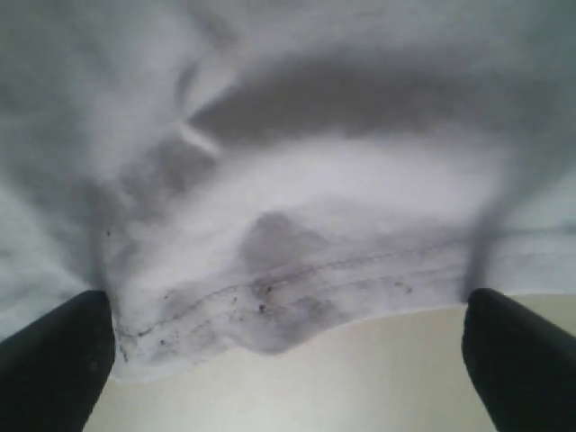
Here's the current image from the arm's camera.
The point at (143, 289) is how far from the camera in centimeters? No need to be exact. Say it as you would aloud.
Thirteen centimetres.

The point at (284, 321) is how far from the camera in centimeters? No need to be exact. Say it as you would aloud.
Thirteen centimetres.

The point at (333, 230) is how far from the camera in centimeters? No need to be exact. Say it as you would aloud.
Twelve centimetres.

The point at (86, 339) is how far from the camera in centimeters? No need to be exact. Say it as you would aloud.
Ten centimetres.

